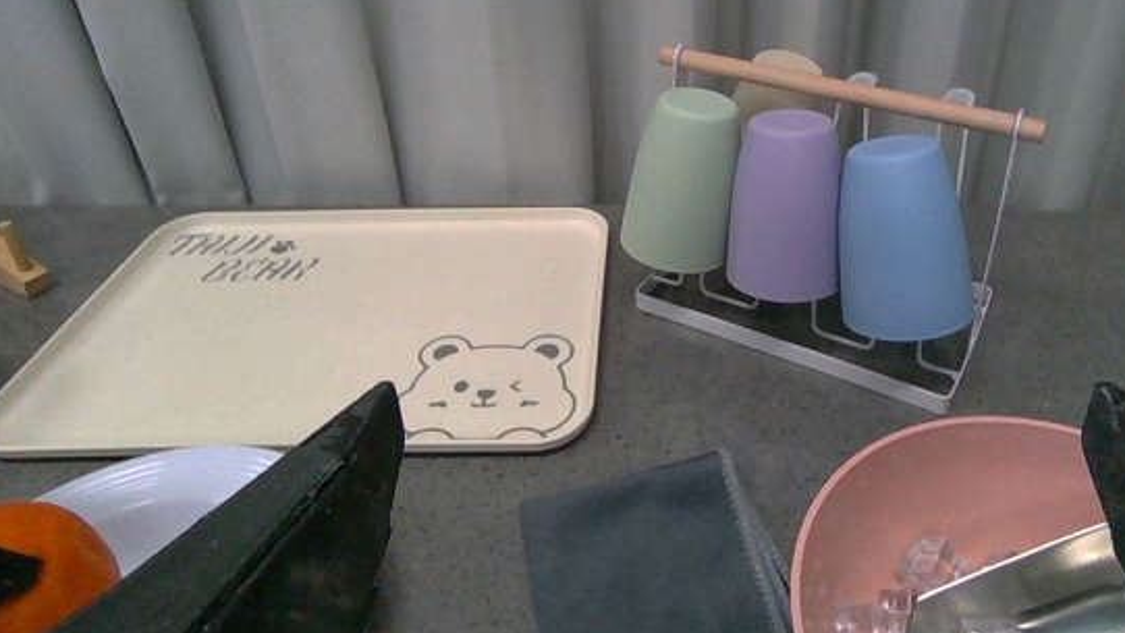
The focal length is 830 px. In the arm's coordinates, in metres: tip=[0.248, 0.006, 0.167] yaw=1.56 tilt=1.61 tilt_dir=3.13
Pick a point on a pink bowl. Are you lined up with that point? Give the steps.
Pink bowl: at (991, 482)
Spot straight below the gripper: below the image
Offset right in the image ≈ 0.142 m
Offset up in the image ≈ 0.207 m
Image right, in the arm's axes = (cos(yaw), sin(yaw)) = (cos(1.56), sin(1.56)) = (0.011, 1.000)
Image up, in the arm's axes = (-sin(yaw), cos(yaw)) = (-1.000, 0.011)
Move = offset right · image right + offset up · image up = 0.142 · (0.011, 1.000) + 0.207 · (-1.000, 0.011) = (-0.205, 0.144) m
Goal = tip + move = (0.248, 0.006) + (-0.205, 0.144) = (0.043, 0.150) m
Length of the move = √((-0.205)² + 0.144²) = 0.251 m
Lined up (within 0.02 m)? 0.251 ≥ 0.02, so no
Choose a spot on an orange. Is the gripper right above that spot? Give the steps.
Orange: at (44, 530)
Spot straight below the gripper: below the image
Offset right in the image ≈ -0.270 m
Offset up in the image ≈ 0.162 m
Image right, in the arm's axes = (cos(yaw), sin(yaw)) = (cos(1.56), sin(1.56)) = (0.011, 1.000)
Image up, in the arm's axes = (-sin(yaw), cos(yaw)) = (-1.000, 0.011)
Move = offset right · image right + offset up · image up = -0.270 · (0.011, 1.000) + 0.162 · (-1.000, 0.011) = (-0.165, -0.268) m
Goal = tip + move = (0.248, 0.006) + (-0.165, -0.268) = (0.083, -0.262) m
Length of the move = √((-0.165)² + (-0.268)²) = 0.315 m
Lined up (within 0.02 m)? 0.315 ≥ 0.02, so no
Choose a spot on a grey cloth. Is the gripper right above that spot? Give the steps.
Grey cloth: at (652, 565)
Spot straight below the gripper: below the image
Offset right in the image ≈ -0.019 m
Offset up in the image ≈ 0.212 m
Image right, in the arm's axes = (cos(yaw), sin(yaw)) = (cos(1.56), sin(1.56)) = (0.011, 1.000)
Image up, in the arm's axes = (-sin(yaw), cos(yaw)) = (-1.000, 0.011)
Move = offset right · image right + offset up · image up = -0.019 · (0.011, 1.000) + 0.212 · (-1.000, 0.011) = (-0.212, -0.017) m
Goal = tip + move = (0.248, 0.006) + (-0.212, -0.017) = (0.036, -0.011) m
Length of the move = √((-0.212)² + (-0.017)²) = 0.213 m
Lined up (within 0.02 m)? 0.213 ≥ 0.02, so no
